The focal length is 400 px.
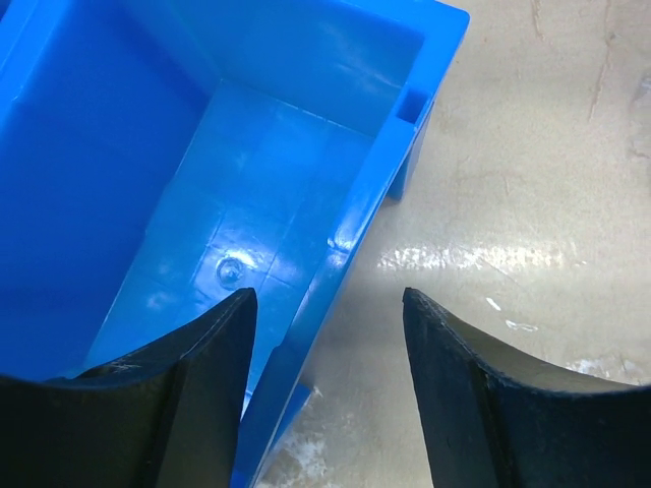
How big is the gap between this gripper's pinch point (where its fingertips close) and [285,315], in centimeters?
9.3

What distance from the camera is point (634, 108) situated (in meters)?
0.228

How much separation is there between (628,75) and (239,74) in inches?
9.01

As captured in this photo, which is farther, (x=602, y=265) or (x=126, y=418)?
(x=602, y=265)

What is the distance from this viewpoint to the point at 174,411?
0.071 m

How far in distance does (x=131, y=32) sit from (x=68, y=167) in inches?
2.69

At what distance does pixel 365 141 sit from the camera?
0.790ft

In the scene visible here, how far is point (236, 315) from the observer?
115 mm

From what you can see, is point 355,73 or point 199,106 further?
point 199,106

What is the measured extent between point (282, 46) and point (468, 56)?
121 mm

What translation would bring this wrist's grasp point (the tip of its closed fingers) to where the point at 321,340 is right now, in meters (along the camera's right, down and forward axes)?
(-0.005, 0.035, 0.085)

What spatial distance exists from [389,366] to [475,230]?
93 mm

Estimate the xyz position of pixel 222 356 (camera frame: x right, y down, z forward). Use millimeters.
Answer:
(-28, 27, 101)

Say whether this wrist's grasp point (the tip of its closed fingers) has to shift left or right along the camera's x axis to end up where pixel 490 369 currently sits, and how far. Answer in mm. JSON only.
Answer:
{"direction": "right", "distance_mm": 31}

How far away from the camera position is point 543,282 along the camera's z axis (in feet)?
0.736

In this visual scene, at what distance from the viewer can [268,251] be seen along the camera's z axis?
241mm

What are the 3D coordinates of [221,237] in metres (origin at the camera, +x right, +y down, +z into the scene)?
(-0.069, -0.008, 0.245)

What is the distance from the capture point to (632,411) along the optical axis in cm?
4.0

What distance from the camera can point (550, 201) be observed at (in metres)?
0.228

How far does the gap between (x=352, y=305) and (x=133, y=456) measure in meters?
0.179

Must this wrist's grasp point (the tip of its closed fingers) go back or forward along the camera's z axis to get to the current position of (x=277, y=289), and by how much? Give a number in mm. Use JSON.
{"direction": "forward", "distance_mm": 88}

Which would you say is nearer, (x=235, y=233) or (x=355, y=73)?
(x=355, y=73)

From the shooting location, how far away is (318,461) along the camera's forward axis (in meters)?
0.228

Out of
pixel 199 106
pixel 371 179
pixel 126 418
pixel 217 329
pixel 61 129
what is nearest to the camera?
pixel 126 418

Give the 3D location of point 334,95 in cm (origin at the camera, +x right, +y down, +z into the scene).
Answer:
(0.0, -8.2, 21.1)

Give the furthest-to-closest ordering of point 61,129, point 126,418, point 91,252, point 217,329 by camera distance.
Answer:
point 91,252, point 61,129, point 217,329, point 126,418

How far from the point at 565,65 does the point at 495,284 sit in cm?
13.7
